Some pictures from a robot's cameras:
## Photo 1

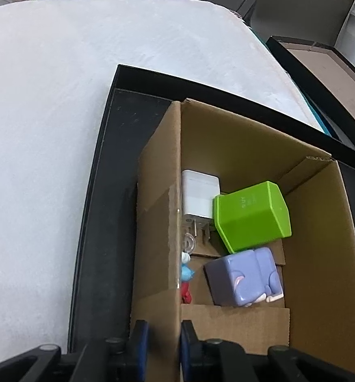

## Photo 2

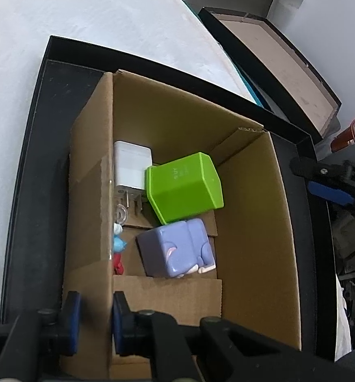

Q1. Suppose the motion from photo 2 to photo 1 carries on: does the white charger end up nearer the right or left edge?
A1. Right

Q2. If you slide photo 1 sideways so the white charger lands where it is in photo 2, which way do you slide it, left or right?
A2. Left

